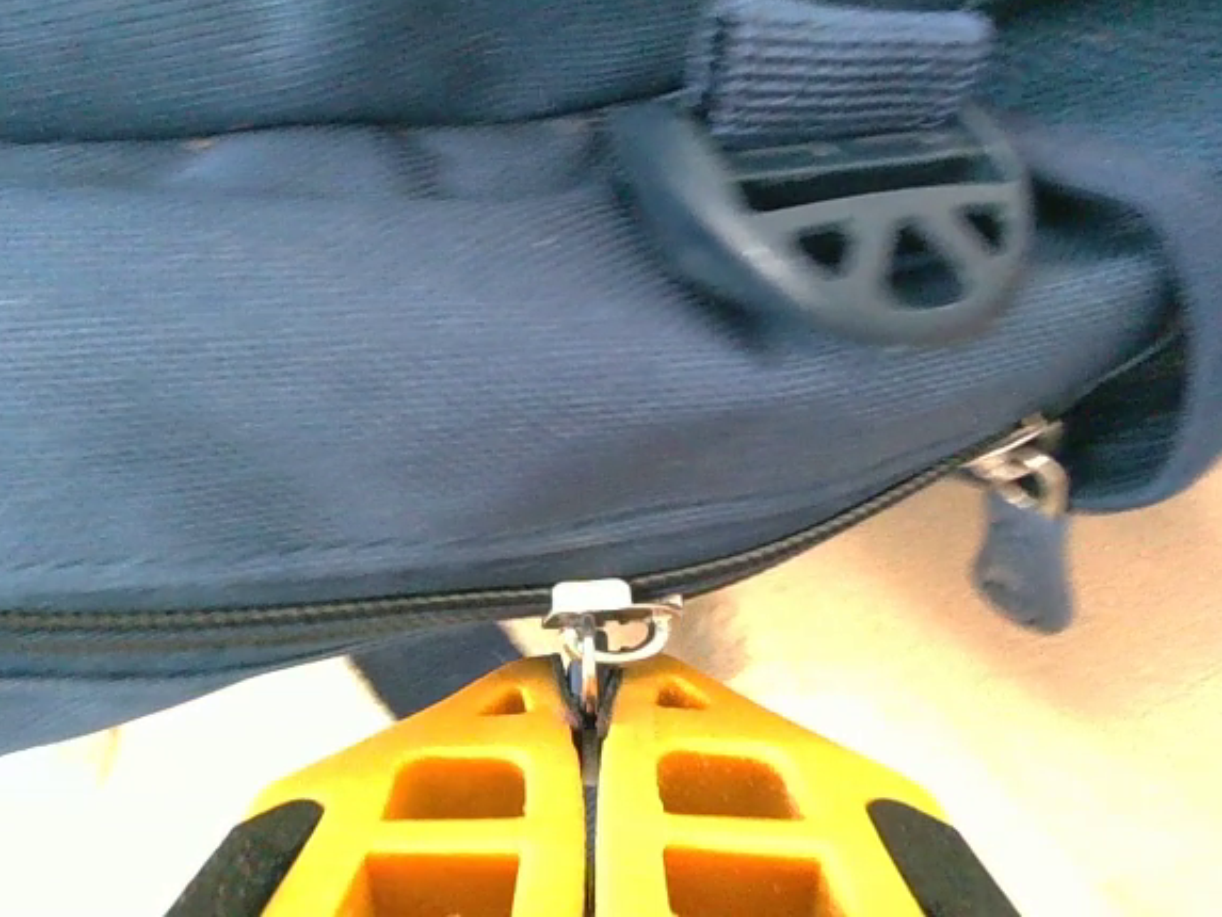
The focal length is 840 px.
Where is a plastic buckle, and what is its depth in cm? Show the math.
Position in the image: (890, 239)
Endpoints: (647, 220), (1031, 228)
Apparent span = sqrt((1031 - 647)^2 + (228 - 220)^2) = 384 px
True span ≈ 3.1 cm
Distance from the camera = focal length * true span / apparent span = 840 * 3.1 / 384 = 6.8 cm
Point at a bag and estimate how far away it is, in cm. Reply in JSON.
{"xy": [342, 331], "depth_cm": 6.1}
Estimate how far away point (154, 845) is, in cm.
22.0
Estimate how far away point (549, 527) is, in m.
0.068
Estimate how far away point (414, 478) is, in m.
0.063
